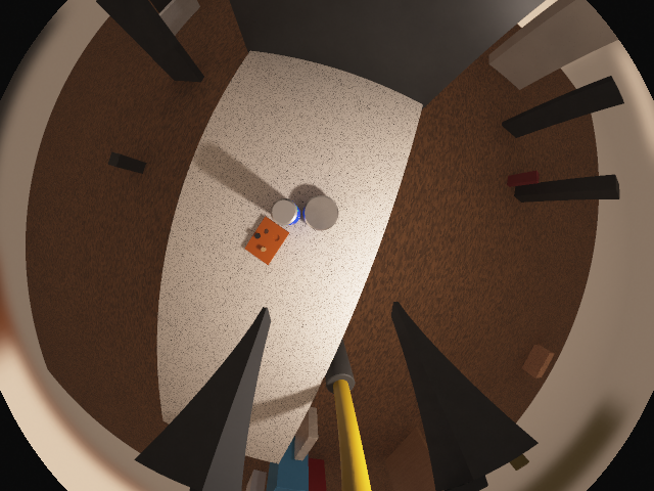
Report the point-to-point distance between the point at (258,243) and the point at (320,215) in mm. ~173 millimetres.
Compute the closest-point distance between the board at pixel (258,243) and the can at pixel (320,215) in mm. ~49 millimetres.
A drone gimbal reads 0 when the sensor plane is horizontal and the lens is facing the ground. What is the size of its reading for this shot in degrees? ~7 deg.
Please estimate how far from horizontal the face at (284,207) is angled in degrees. ~0 deg.
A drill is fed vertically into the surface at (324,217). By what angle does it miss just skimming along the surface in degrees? ~90 deg.
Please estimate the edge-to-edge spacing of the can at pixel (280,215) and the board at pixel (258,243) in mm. ~12 millimetres.
